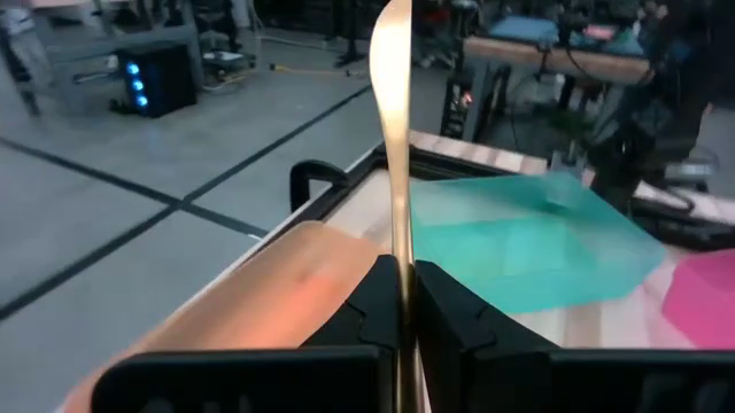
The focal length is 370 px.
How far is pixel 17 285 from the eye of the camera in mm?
1463

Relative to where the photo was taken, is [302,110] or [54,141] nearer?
[54,141]

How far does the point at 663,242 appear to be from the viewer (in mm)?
509

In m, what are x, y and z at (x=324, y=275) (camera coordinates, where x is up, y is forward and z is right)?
(-0.076, 0.427, -0.054)

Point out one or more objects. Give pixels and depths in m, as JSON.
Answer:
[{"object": "gold utensil", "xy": [392, 137], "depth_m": 0.115}]

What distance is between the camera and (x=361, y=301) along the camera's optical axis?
7.7 cm

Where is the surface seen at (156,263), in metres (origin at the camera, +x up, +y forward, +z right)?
(-0.231, 1.596, -0.927)

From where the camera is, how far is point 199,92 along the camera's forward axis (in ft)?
11.31

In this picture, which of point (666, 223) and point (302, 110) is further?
point (302, 110)

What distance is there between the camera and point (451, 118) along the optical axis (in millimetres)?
2533

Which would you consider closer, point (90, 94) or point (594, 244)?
point (594, 244)

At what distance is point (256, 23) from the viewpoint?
4858mm

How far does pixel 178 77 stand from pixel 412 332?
3511 mm

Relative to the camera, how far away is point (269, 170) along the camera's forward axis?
232.3 cm

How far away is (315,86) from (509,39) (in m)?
2.37

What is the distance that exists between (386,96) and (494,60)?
70.45 inches

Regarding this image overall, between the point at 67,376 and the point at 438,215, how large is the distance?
134.0 centimetres

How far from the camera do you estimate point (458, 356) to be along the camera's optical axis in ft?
0.20
